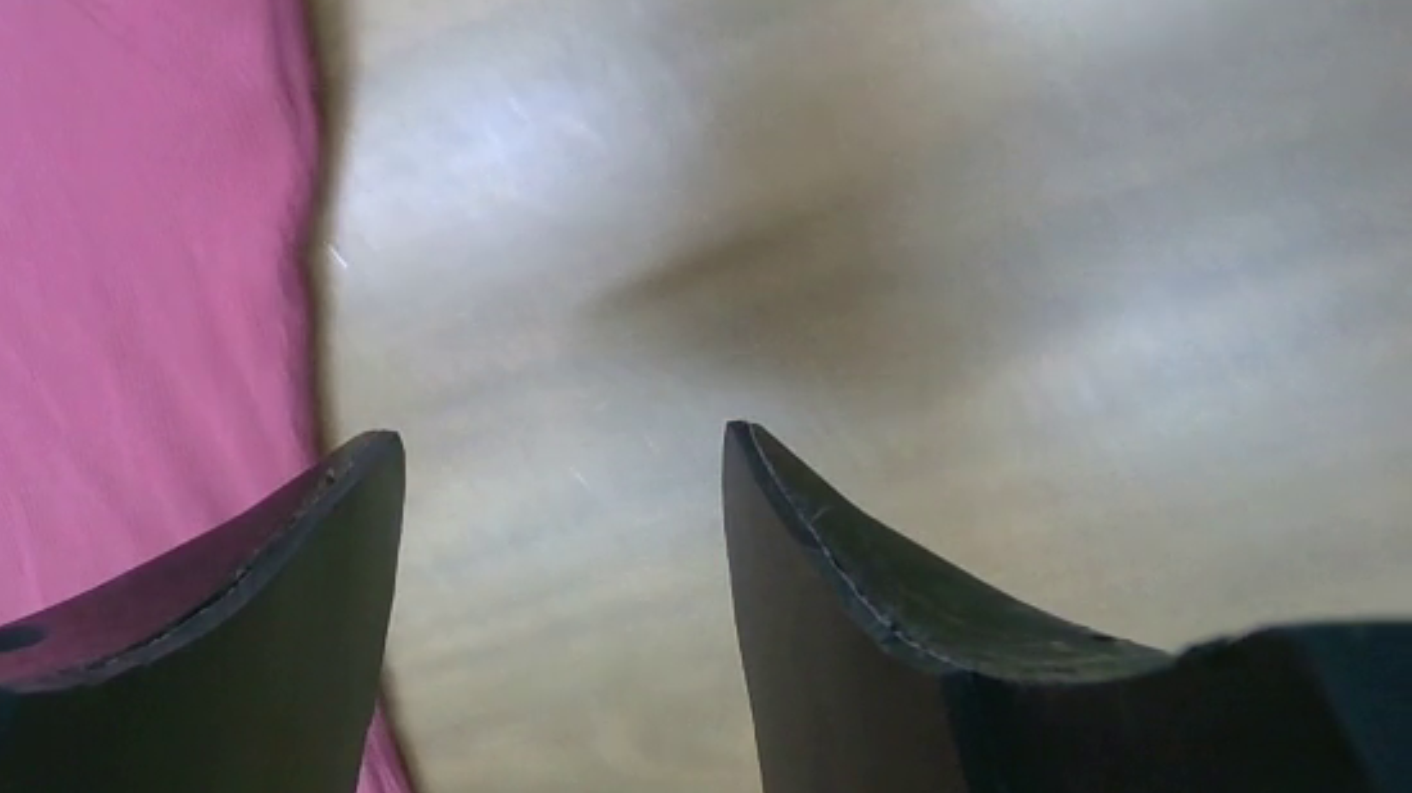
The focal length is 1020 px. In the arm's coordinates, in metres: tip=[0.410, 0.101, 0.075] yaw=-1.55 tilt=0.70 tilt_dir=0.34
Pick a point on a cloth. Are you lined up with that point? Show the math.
Cloth: pixel (44, 121)
Spot straight below the gripper: (632, 370)
Offset right in the image ~ -0.123 m
Offset up in the image ~ 0.049 m
Image right, in the arm's axes = (cos(yaw), sin(yaw)) = (cos(-1.55), sin(-1.55)) = (0.021, -1.000)
Image up, in the arm's axes = (-sin(yaw), cos(yaw)) = (1.000, 0.021)
Move = offset right * image right + offset up * image up = -0.123 * (0.021, -1.000) + 0.049 * (1.000, 0.021) = (0.046, 0.124) m
Goal = tip + move = (0.410, 0.101) + (0.046, 0.124) = (0.456, 0.225) m
Length of the move = sqrt(0.046**2 + 0.124**2) = 0.132 m
Lined up (within 0.02 m)? 0.132 >= 0.02, so no
